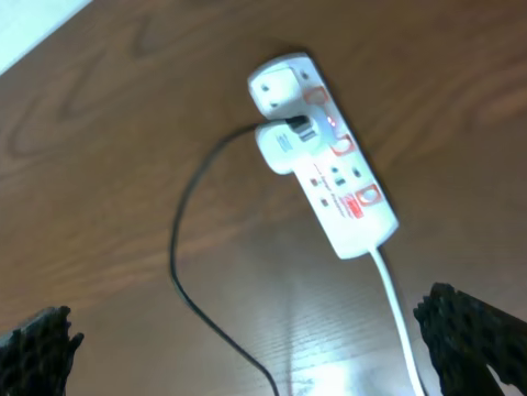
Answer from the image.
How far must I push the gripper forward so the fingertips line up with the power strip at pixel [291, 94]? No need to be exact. Roughly 29 centimeters ahead of the tips.
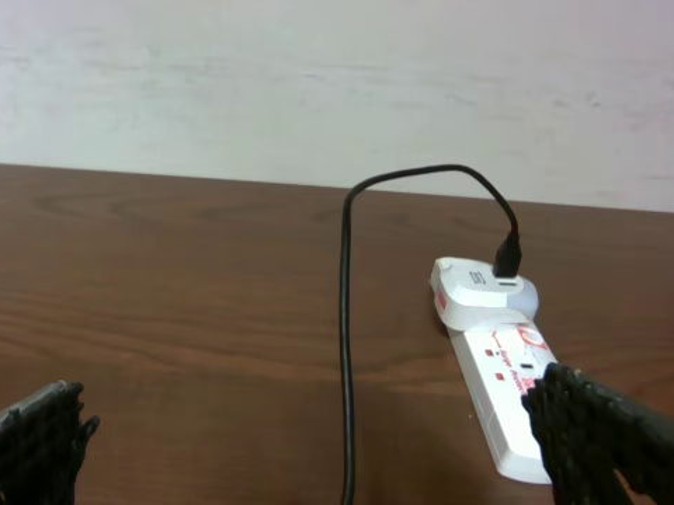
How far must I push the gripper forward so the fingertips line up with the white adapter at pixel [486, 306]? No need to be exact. Roughly 21 centimeters ahead of the tips.
